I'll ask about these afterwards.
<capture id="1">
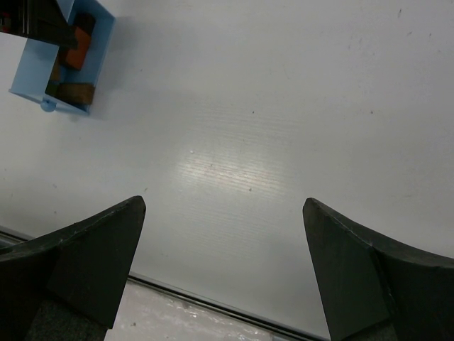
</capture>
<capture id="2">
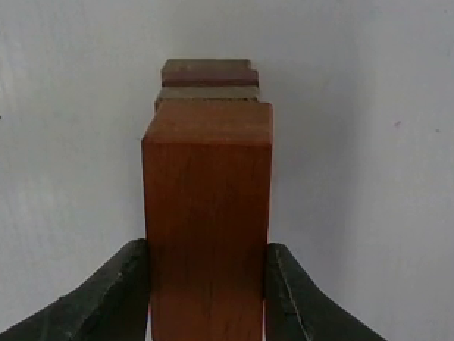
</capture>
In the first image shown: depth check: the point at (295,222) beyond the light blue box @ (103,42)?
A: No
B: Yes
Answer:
A
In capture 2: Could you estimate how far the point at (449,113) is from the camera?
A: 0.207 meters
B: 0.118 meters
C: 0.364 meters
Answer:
A
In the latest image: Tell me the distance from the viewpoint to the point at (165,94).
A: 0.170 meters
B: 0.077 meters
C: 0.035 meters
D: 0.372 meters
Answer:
A
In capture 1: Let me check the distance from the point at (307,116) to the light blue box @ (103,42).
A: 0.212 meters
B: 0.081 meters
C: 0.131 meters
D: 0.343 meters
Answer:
D
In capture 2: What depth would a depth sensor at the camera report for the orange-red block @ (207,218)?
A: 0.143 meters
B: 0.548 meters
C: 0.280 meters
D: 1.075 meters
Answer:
A
